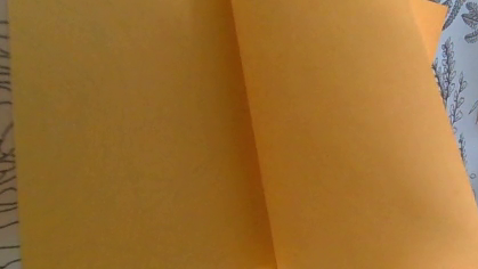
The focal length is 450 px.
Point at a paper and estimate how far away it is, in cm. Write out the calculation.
Pixel: (382, 252)
Opposite edges: (266, 193), (459, 159)
Apparent size = √((459 − 266)² + (193 − 159)²) = 196 px
Physical size ≈ 4.0 cm
Depth = focal length × physical size ÷ apparent size = 450 × 4.0 ÷ 196 = 9.2 cm
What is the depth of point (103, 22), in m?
0.063
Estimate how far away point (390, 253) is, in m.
0.090
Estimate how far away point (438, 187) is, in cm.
9.0
